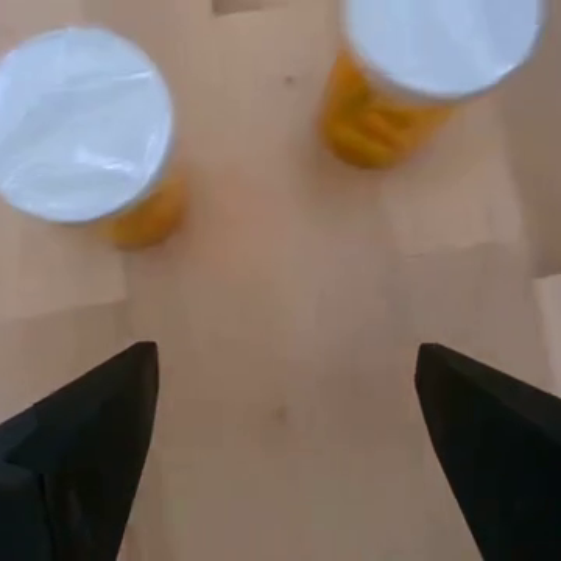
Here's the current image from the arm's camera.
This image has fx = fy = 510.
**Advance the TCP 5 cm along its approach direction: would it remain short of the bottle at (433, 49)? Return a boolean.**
False

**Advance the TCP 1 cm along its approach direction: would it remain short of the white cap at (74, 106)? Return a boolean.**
True

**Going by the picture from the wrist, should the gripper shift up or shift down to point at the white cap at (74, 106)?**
up

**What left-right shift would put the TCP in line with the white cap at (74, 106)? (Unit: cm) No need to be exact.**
left by 5

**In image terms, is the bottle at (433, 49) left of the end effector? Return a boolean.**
False

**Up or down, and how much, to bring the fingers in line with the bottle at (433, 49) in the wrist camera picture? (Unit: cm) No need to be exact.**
up by 7

